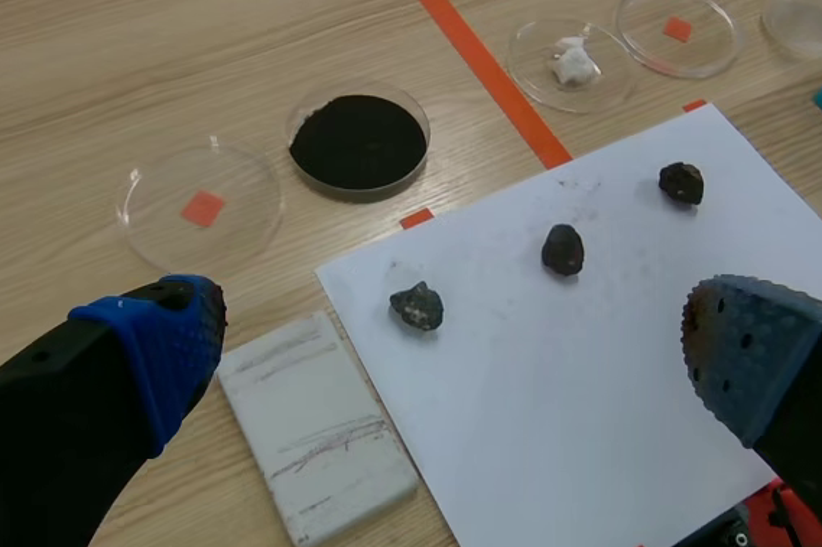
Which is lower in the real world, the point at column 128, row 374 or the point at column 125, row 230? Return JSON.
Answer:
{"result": "point at column 125, row 230"}
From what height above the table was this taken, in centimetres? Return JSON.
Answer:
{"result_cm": 28.2}
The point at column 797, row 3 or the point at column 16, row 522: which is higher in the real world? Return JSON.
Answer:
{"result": "point at column 16, row 522"}
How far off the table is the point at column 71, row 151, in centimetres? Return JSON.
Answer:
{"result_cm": 0.0}
